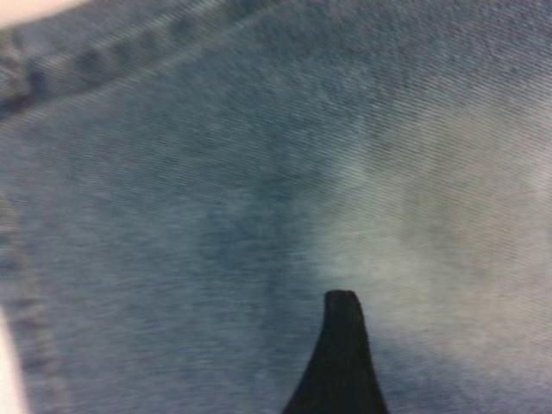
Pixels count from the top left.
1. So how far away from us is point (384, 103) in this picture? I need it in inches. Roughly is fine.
6 in.
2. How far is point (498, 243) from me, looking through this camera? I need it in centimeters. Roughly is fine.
17 cm.
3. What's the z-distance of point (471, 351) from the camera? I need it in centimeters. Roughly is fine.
18 cm.
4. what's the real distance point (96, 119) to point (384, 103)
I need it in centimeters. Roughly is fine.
9 cm.
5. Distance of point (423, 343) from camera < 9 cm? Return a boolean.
False
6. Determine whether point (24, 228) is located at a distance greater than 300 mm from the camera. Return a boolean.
False
